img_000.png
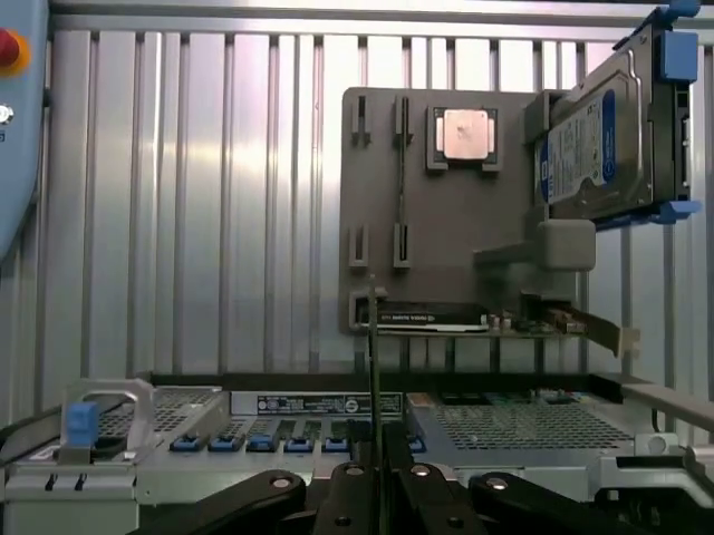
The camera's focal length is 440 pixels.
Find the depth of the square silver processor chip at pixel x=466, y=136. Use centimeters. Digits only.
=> 37.2
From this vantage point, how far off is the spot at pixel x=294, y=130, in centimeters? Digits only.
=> 38.8
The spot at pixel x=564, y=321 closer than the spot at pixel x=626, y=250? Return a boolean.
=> true
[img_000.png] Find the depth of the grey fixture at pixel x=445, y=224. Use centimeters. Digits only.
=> 38.1
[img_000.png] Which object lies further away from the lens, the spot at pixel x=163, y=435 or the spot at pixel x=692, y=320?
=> spot at pixel x=692, y=320
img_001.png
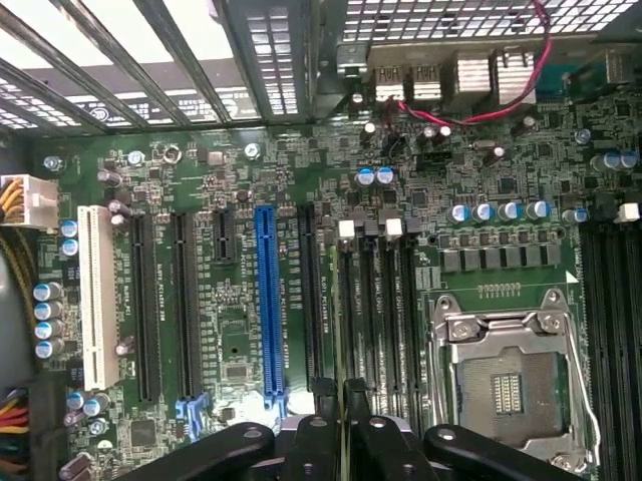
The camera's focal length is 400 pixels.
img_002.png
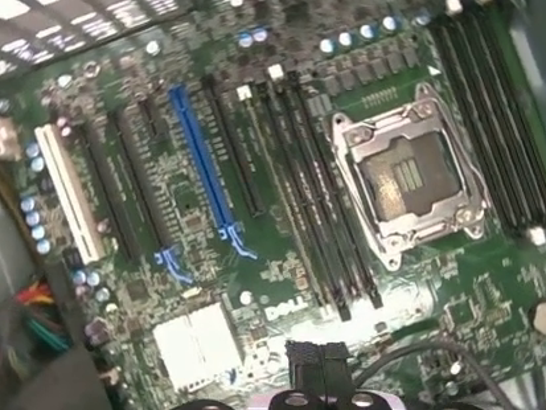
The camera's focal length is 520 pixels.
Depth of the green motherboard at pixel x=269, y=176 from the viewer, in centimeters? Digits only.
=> 32.2
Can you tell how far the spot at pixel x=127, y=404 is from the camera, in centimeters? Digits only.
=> 33.4
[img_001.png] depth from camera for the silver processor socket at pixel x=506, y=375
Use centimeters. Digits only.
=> 19.5
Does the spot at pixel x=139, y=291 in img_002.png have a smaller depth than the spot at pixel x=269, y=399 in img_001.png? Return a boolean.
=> false
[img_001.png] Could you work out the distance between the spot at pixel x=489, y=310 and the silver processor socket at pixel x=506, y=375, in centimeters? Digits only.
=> 3.3
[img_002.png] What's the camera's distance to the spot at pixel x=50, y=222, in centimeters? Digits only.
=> 32.7
